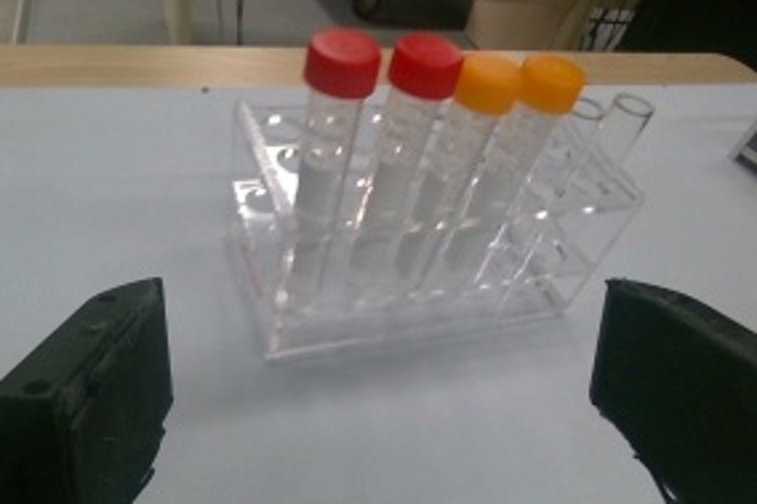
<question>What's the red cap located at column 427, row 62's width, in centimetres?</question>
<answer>My estimate is 1.9 cm.</answer>
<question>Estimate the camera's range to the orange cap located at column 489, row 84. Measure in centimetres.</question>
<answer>I'd say 17.5 cm.</answer>
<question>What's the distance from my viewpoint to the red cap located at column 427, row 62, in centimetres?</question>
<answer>16.3 cm from the camera.</answer>
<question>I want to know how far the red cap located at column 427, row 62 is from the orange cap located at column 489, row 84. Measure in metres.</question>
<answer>Close to 0.024 m.</answer>
